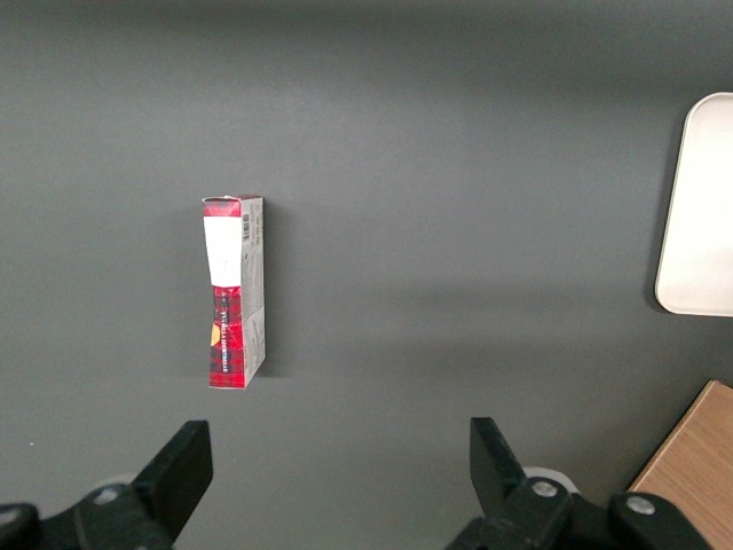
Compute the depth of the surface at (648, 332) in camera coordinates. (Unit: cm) Around 55.4cm.
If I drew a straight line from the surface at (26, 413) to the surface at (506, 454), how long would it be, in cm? About 67.3cm apart.
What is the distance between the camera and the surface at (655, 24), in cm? I'd estimate 48.0cm.
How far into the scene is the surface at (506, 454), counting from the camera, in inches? The camera is 4.5in from the surface at (506, 454).
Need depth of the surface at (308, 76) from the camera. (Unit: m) Somewhere near 0.489m.
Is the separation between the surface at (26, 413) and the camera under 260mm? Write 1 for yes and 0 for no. 0
